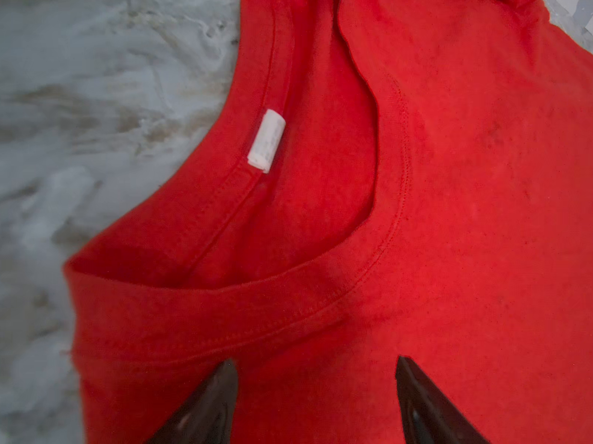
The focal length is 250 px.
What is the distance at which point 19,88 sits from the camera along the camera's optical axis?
0.097 meters

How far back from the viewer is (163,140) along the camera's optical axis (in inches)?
4.28

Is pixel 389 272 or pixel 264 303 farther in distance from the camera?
pixel 389 272

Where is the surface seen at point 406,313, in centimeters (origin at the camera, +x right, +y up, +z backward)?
(5.8, -4.5, -12.5)

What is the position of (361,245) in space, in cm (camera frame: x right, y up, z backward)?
(3.3, -1.1, -12.2)

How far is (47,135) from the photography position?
97mm

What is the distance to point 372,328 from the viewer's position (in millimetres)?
117

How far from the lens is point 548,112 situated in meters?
0.209

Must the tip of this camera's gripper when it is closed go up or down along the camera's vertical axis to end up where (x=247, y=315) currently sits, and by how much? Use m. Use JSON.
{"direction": "up", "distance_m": 0.019}

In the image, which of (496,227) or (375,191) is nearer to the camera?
(375,191)

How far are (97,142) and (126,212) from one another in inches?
1.08

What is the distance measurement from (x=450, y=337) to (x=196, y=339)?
0.422 ft

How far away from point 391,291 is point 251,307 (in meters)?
0.070

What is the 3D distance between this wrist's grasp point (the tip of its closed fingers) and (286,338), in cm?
1.7

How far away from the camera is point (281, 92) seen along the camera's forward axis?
0.129m

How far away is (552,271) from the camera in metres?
0.169

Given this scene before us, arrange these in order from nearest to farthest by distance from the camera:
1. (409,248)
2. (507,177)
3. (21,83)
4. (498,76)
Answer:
1. (21,83)
2. (409,248)
3. (507,177)
4. (498,76)

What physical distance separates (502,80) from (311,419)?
0.266 m

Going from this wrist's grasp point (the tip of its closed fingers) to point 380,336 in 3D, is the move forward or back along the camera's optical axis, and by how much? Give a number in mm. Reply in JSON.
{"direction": "forward", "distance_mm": 25}

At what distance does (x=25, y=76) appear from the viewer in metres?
0.099

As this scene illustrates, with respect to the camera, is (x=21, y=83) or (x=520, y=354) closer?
(x=21, y=83)

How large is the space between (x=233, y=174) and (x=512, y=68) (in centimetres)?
25.7

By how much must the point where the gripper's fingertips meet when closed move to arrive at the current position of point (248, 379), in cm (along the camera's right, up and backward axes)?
(-2.5, -0.5, -0.8)

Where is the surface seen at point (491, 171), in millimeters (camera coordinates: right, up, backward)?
(140, 34, -170)

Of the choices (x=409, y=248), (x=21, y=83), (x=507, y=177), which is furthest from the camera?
(x=507, y=177)

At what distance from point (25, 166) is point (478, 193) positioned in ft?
0.743

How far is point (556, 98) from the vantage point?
0.219 meters
